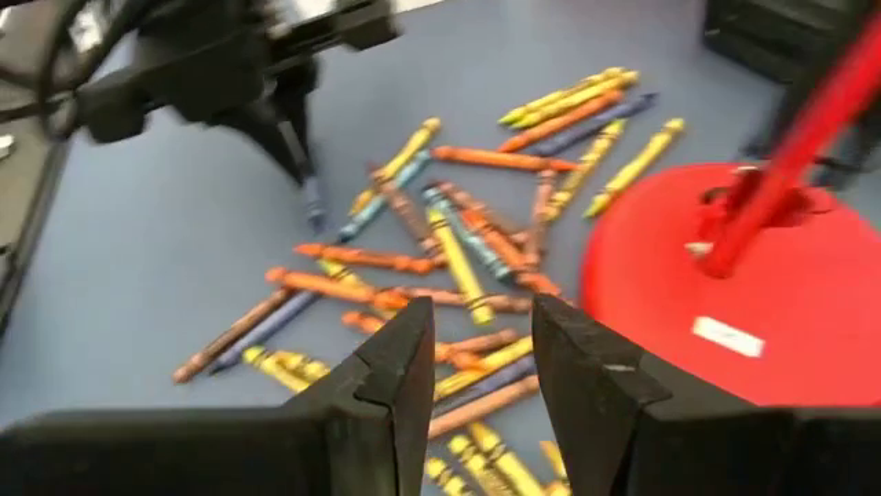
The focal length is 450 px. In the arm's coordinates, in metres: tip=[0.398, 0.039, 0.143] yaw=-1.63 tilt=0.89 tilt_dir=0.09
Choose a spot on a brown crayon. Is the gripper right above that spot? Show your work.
Brown crayon: at (200, 360)
Going straight down, the gripper lands at: (511, 417)
Error right in the picture ≈ -0.181 m
Error up in the picture ≈ 0.034 m
Picture right, in the arm's axes = (cos(yaw), sin(yaw)) = (cos(-1.63), sin(-1.63)) = (-0.059, -0.998)
Picture up, in the arm's axes = (-sin(yaw), cos(yaw)) = (0.998, -0.059)
Move = error right · picture right + error up · picture up = -0.181 · (-0.059, -0.998) + 0.034 · (0.998, -0.059) = (0.045, 0.179) m
Target = tip + move = (0.398, 0.039) + (0.045, 0.179) = (0.443, 0.218) m
Length of the move = √(0.045² + 0.179²) = 0.185 m
Lined up (within 0.02 m)? 0.185 ≥ 0.02, so no
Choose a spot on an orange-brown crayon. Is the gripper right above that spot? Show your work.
Orange-brown crayon: at (552, 126)
Going straight down, the gripper lands at: (511, 417)
Error right in the picture ≈ 0.041 m
Error up in the picture ≈ 0.185 m
Picture right, in the arm's axes = (cos(yaw), sin(yaw)) = (cos(-1.63), sin(-1.63)) = (-0.059, -0.998)
Picture up, in the arm's axes = (-sin(yaw), cos(yaw)) = (0.998, -0.059)
Move = error right · picture right + error up · picture up = 0.041 · (-0.059, -0.998) + 0.185 · (0.998, -0.059) = (0.182, -0.052) m
Target = tip + move = (0.398, 0.039) + (0.182, -0.052) = (0.580, -0.013) m
Length of the move = √(0.182² + (-0.052)²) = 0.189 m
Lined up (within 0.02 m)? 0.189 ≥ 0.02, so no
